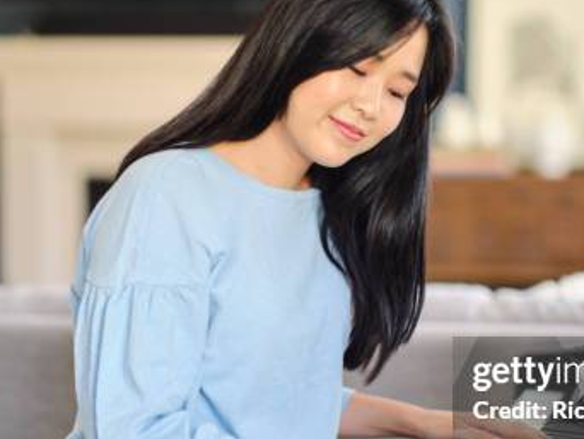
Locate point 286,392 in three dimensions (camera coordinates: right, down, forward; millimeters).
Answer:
(-6, 181, 1424)

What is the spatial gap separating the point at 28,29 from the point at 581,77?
2.27 meters

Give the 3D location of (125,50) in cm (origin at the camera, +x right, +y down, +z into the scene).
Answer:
(-65, -66, 539)

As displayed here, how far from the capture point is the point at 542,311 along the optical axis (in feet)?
6.15

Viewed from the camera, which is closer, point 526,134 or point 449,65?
point 449,65

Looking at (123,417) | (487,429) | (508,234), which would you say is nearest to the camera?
(123,417)

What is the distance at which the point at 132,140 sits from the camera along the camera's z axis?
5.52m

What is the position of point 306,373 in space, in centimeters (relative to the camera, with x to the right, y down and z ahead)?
(2, 16, 145)

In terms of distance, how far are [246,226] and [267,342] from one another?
122mm

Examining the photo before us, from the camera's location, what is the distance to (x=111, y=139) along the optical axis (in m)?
5.54

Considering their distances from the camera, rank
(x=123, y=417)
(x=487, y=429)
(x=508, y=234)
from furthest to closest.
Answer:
(x=508, y=234) > (x=487, y=429) > (x=123, y=417)

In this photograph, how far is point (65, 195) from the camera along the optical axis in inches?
220

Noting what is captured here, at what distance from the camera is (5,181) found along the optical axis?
552cm

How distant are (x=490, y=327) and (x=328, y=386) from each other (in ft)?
1.44

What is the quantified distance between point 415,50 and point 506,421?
0.43 metres

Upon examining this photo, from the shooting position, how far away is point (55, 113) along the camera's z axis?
5465 millimetres

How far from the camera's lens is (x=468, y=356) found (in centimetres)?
179

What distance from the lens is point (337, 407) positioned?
1.50 m

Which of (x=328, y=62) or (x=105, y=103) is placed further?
(x=105, y=103)

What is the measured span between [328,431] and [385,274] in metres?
0.20

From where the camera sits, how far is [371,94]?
1.37 meters

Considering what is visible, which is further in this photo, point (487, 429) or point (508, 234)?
point (508, 234)

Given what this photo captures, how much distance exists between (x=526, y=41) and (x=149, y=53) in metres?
1.48
